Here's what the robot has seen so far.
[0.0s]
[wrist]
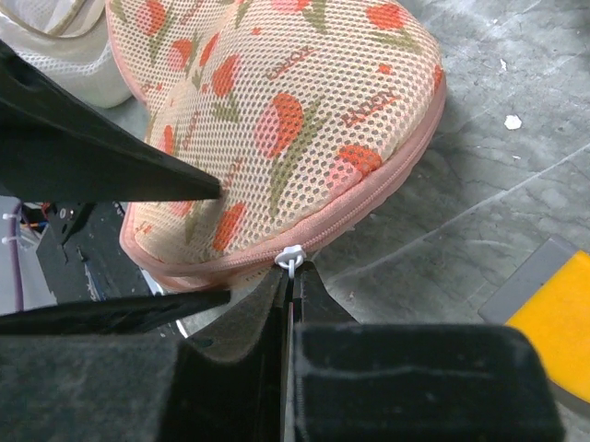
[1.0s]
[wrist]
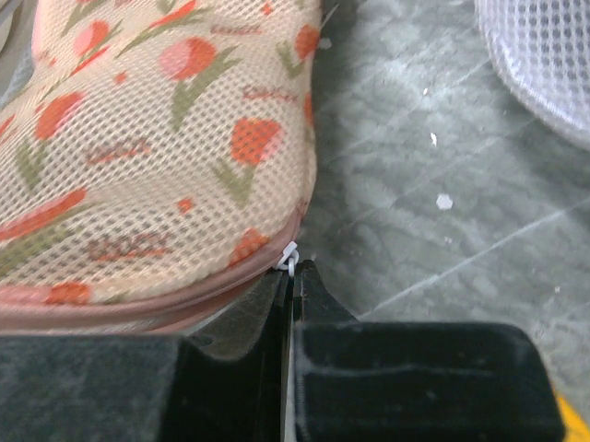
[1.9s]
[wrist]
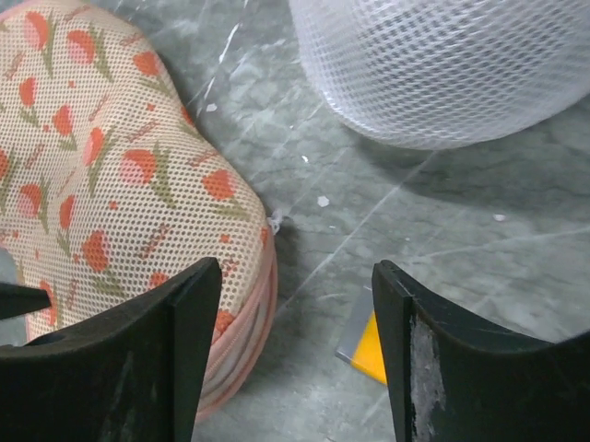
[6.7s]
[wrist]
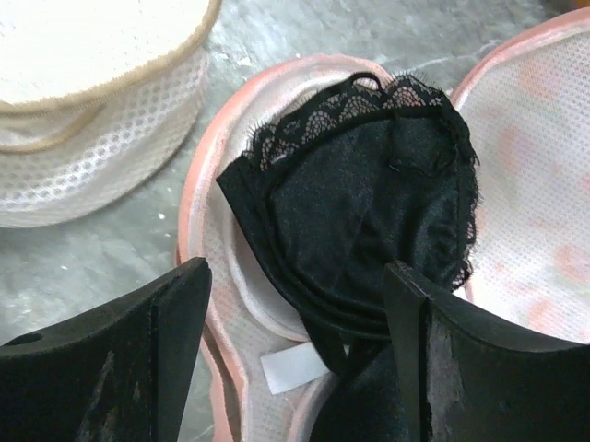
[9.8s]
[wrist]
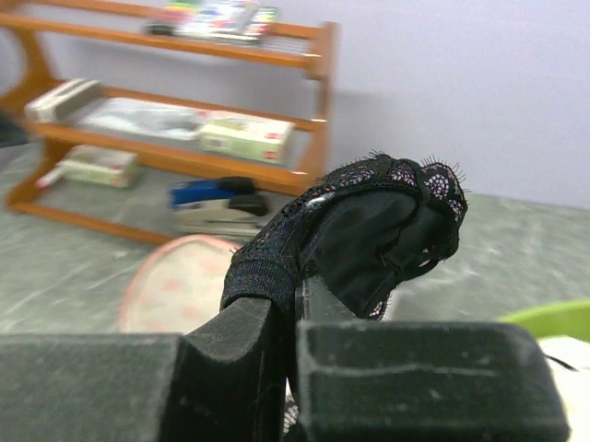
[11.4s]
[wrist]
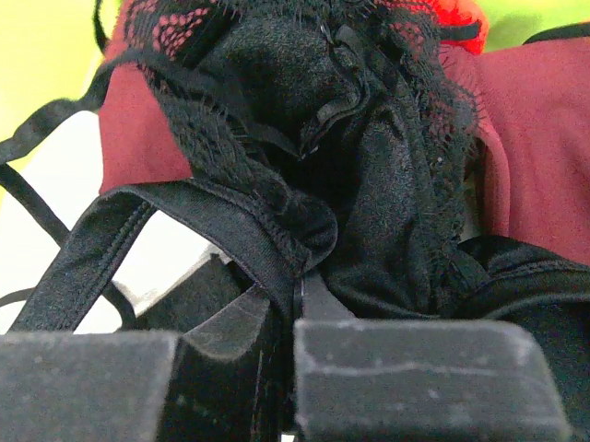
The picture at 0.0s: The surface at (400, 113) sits 13.7 centimetres from the camera.
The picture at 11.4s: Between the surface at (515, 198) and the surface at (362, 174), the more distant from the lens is the surface at (515, 198).
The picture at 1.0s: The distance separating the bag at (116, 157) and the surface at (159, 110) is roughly 2.3 centimetres.
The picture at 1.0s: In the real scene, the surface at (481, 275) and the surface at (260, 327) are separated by 11.5 centimetres, point to point.
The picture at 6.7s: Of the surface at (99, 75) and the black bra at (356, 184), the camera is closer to the surface at (99, 75).
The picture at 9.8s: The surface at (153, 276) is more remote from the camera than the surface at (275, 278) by 39.3 centimetres.
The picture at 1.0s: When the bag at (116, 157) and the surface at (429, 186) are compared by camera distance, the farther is the surface at (429, 186).
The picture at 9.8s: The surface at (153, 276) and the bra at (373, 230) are 41.6 centimetres apart.
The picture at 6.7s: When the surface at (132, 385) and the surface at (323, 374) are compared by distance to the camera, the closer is the surface at (132, 385).
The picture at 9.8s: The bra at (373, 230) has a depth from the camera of 15.1 centimetres.
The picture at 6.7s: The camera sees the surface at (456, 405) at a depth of 7.3 centimetres.
